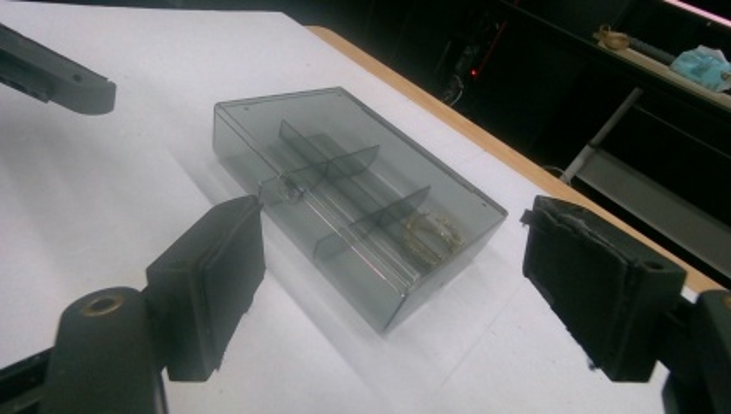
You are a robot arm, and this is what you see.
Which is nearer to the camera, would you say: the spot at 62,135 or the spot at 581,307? spot at 581,307
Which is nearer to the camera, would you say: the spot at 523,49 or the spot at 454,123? spot at 454,123
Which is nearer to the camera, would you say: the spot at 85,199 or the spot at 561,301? spot at 561,301
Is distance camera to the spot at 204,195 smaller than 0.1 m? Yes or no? no
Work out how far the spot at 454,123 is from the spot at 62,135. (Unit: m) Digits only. 0.43
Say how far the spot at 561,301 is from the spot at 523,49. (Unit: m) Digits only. 1.90
